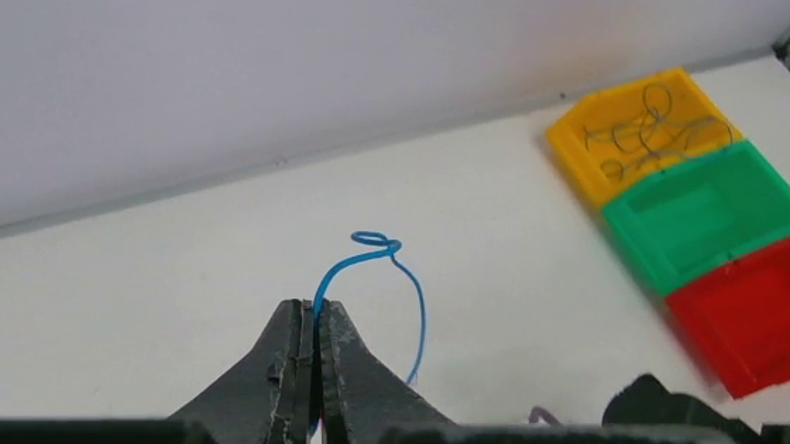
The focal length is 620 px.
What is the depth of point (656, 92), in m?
0.755
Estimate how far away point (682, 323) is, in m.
0.642
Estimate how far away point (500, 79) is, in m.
0.790
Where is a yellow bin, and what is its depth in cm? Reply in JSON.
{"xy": [646, 124], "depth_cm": 76.5}
